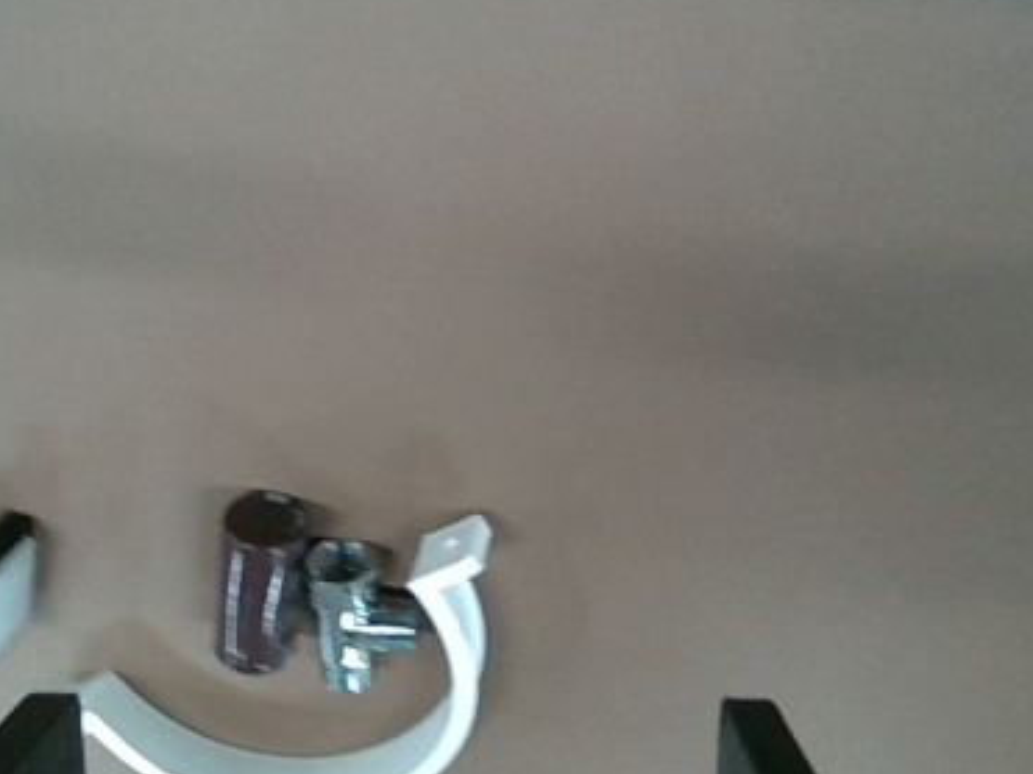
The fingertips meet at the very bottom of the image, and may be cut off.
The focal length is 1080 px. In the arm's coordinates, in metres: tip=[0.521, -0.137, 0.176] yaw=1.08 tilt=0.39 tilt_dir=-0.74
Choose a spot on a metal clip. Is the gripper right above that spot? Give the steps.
Metal clip: pixel (349, 597)
Where the gripper would land: (493, 280)
Error right in the picture ≈ -0.049 m
Error up in the picture ≈ -0.112 m
Picture right, in the arm's axes = (cos(yaw), sin(yaw)) = (cos(1.08), sin(1.08)) = (0.471, 0.882)
Picture up, in the arm's axes = (-sin(yaw), cos(yaw)) = (-0.882, 0.471)
Move = error right × picture right + error up × picture up = -0.049 × (0.471, 0.882) + (-0.112) × (-0.882, 0.471) = (0.076, -0.096) m
Target = tip + move = (0.521, -0.137) + (0.076, -0.096) = (0.597, -0.233) m
Distance to move = √(0.076² + (-0.096)²) = 0.122 m
Lined up (within 0.02 m)? 0.122 ≥ 0.02, so no
